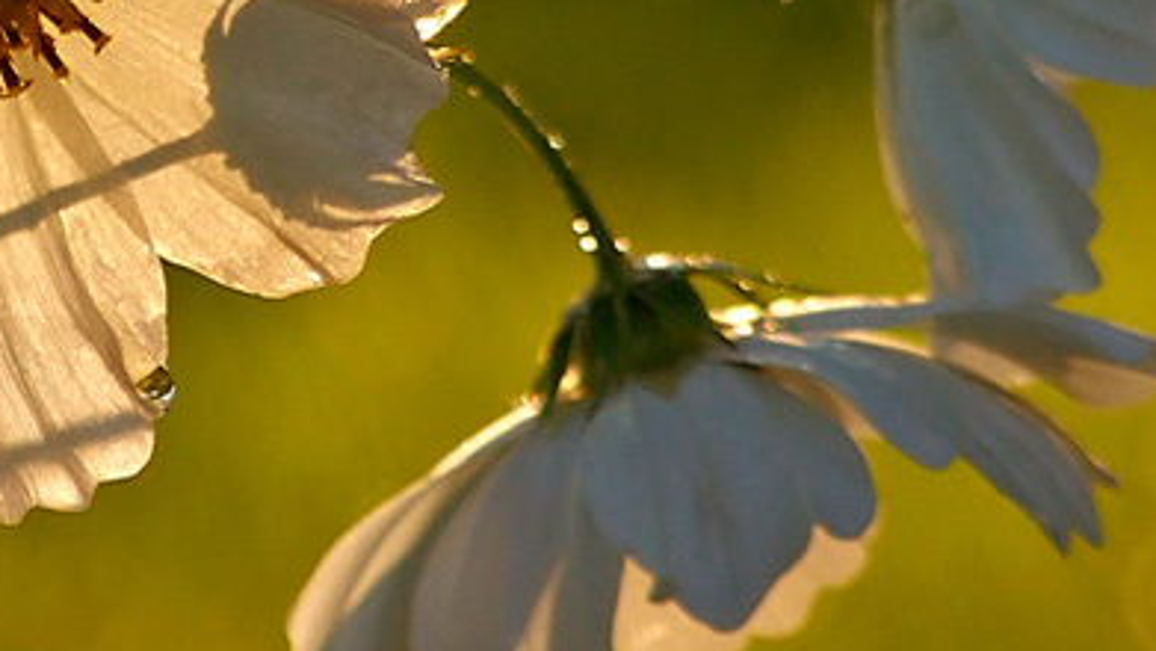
- Tell me how far it is between the white cosmos flower at pixel (678, 513) and the green sepal at pixel (625, 332).
- Roughly 1.9cm.
